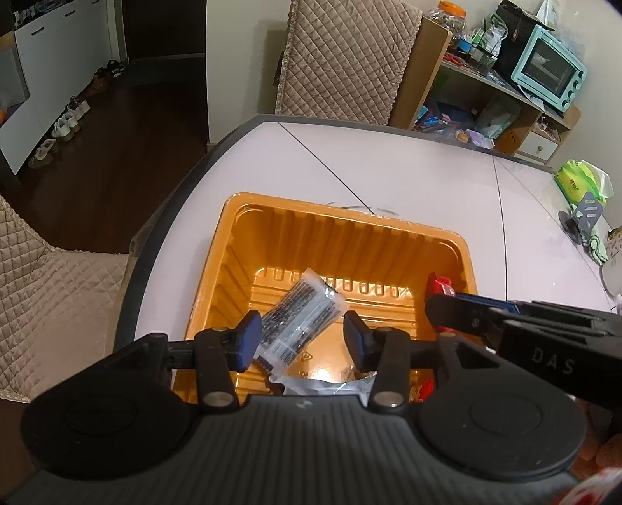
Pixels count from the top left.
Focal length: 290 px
[INFO] the spot at pixel 486,312 range from camera: 119 millimetres
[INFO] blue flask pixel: Not in the image
[INFO] the spot at pixel 114,221 depth estimate: 1097 millimetres
[INFO] farther object (the orange tray located at 342,230 | the spot at pixel 356,191): The spot at pixel 356,191
